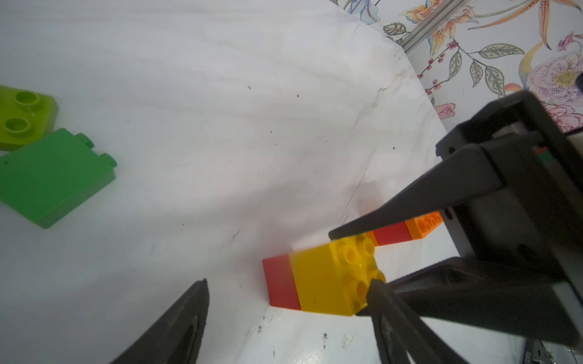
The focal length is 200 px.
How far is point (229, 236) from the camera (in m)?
0.153
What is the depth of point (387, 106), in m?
0.413
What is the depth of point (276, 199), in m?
0.186
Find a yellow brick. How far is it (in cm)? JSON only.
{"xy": [335, 269], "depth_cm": 9.6}
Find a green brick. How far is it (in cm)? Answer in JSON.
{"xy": [53, 173], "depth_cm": 10.2}
